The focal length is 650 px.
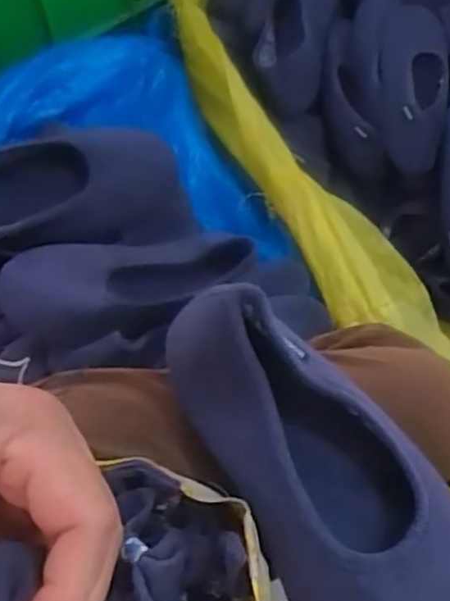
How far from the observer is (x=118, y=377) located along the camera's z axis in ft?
1.36

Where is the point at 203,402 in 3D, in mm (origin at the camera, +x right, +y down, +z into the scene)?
(-10, 56, 356)

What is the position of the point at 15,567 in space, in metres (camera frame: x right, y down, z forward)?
(-0.066, 0.087, 0.218)

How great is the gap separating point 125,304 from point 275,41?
1.832 ft

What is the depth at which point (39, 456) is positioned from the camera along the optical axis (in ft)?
0.72

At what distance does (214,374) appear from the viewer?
351 mm

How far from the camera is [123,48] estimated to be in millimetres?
915

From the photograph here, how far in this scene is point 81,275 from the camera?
0.63 m

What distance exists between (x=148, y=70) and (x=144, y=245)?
0.35 meters

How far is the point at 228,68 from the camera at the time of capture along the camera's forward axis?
0.88 m

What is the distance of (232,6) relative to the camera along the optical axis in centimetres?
112.7

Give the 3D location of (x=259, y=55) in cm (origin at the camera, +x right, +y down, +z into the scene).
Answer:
(5.6, -35.2, 97.9)

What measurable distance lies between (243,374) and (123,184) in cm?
38.0

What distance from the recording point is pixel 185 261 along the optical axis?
26.16 inches

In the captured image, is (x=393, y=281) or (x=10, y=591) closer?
(x=10, y=591)

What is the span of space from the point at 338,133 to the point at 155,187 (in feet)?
1.11

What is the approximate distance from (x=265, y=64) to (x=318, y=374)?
2.426 feet

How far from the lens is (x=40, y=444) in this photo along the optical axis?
0.727ft

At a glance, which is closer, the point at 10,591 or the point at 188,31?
the point at 10,591

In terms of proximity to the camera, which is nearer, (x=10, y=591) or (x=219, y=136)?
(x=10, y=591)

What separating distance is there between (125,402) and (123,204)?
0.32 metres
